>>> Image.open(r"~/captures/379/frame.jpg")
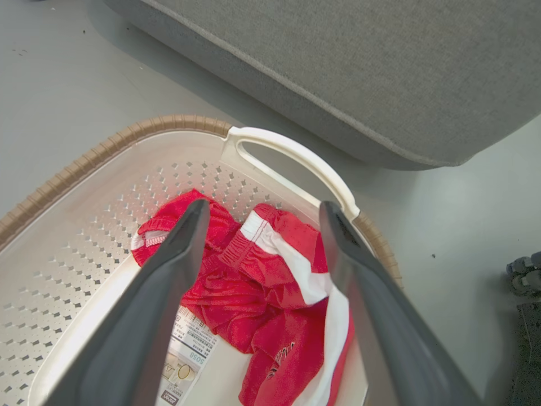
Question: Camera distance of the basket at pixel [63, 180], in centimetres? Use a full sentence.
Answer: Seen from the camera, the basket at pixel [63, 180] lies at a depth of 15.7 cm.

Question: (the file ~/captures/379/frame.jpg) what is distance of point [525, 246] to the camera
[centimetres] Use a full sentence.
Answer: The depth of point [525, 246] is 46.8 cm.

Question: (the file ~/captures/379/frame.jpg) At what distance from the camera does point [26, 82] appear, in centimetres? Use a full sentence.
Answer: The photo places point [26, 82] at a depth of 34.8 cm.

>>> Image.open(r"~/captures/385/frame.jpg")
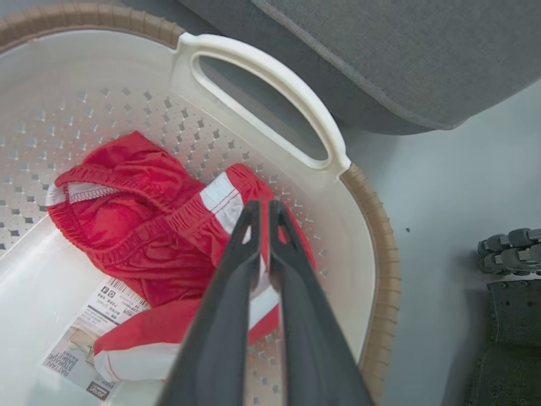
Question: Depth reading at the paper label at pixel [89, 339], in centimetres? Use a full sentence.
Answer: Measured from the camera, the paper label at pixel [89, 339] is 20.0 cm away.

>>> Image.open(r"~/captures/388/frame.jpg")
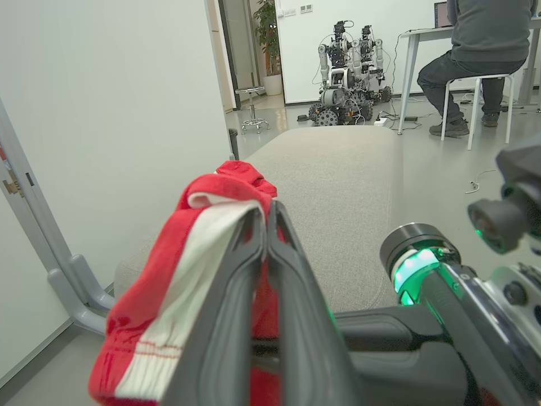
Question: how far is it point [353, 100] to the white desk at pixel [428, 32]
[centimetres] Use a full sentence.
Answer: Measured point to point, point [353, 100] and the white desk at pixel [428, 32] are 83.3 cm apart.

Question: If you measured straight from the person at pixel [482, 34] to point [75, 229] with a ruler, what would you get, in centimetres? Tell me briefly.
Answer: Straight-line distance, the person at pixel [482, 34] to point [75, 229]: 213.5 cm.

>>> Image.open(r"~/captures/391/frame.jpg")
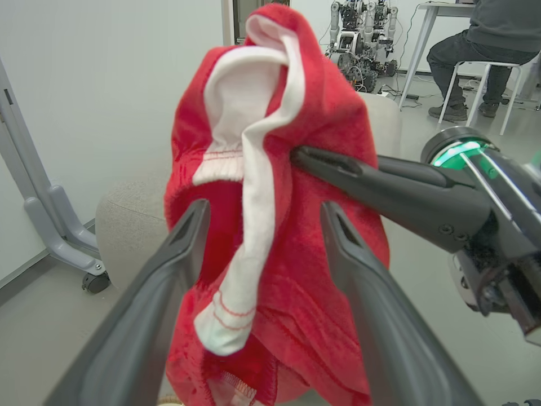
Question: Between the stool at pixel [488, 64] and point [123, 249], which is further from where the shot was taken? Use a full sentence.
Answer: Seen from the camera, of point [123, 249] and the stool at pixel [488, 64] the further one is the stool at pixel [488, 64].

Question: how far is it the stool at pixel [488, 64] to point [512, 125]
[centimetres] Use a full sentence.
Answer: The distance of the stool at pixel [488, 64] from point [512, 125] is about 57.6 cm.

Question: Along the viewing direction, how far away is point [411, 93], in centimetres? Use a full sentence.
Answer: The photo places point [411, 93] at a depth of 257.3 cm.

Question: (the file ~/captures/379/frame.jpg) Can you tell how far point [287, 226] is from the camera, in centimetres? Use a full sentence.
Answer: In camera coordinates, point [287, 226] has a depth of 23.9 cm.

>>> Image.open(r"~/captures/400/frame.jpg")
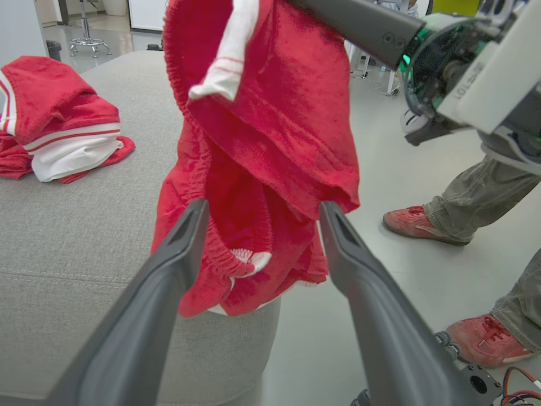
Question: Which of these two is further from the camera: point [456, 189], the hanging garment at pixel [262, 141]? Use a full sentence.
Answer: Checking point [456, 189] against the hanging garment at pixel [262, 141], the farther from the camera turns out to be point [456, 189].

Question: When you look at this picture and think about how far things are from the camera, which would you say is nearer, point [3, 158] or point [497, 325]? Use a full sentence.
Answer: For point [3, 158] versus point [497, 325], closer to the camera is point [3, 158].

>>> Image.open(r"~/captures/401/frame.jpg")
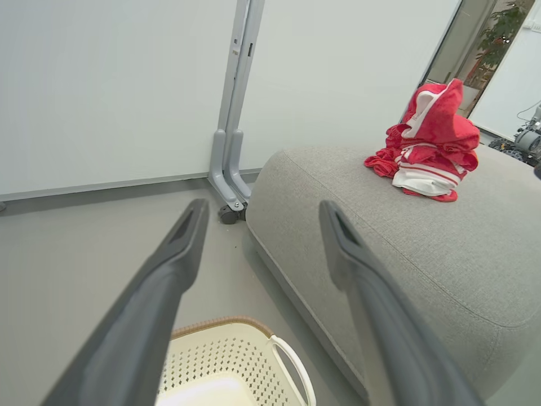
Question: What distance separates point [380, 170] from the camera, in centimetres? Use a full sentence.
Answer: From the lens, point [380, 170] is about 56.0 cm away.

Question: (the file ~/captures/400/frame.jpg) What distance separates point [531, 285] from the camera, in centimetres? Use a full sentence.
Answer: Seen from the camera, point [531, 285] lies at a depth of 55.6 cm.

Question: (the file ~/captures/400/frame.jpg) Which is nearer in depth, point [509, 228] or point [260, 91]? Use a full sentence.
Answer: In the depth comparison of point [509, 228] and point [260, 91], the closer one is point [260, 91].

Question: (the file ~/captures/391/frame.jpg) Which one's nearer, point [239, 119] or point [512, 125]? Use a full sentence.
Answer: Between point [239, 119] and point [512, 125], the lens is nearest to point [239, 119].

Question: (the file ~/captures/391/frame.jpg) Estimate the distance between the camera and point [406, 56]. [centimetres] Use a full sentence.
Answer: The camera sees point [406, 56] at a depth of 315.4 cm.

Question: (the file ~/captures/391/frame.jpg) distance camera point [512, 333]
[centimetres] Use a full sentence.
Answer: Along the camera's viewing axis, point [512, 333] is 66.3 cm out.

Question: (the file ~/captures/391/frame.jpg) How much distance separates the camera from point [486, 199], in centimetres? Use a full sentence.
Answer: The camera is separated from point [486, 199] by 12.4 cm.

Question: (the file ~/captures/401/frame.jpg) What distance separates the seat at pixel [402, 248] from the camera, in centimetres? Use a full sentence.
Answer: The camera depth at the seat at pixel [402, 248] is 43.2 cm.

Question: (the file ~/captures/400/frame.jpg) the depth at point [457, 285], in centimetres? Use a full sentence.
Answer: The estimated depth of point [457, 285] from the camera is 76.1 cm.

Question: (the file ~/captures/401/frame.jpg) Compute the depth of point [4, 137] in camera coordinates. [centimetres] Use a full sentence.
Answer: The depth of point [4, 137] is 55.9 cm.

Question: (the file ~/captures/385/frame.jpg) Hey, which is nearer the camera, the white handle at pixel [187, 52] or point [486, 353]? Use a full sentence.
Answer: Depth-wise, of the white handle at pixel [187, 52] and point [486, 353], the nearer is the white handle at pixel [187, 52].

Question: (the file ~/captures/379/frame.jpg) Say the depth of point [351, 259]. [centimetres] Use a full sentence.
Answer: The depth of point [351, 259] is 8.0 cm.

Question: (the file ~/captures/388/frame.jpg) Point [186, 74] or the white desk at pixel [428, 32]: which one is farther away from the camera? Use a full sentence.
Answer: Between point [186, 74] and the white desk at pixel [428, 32], the greater distance from the camera belongs to the white desk at pixel [428, 32].

